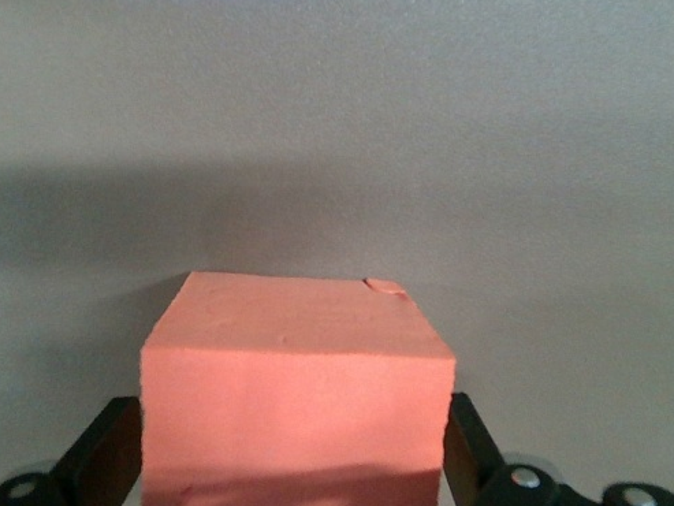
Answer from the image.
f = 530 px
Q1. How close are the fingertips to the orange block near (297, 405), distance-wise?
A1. about 0.061 m

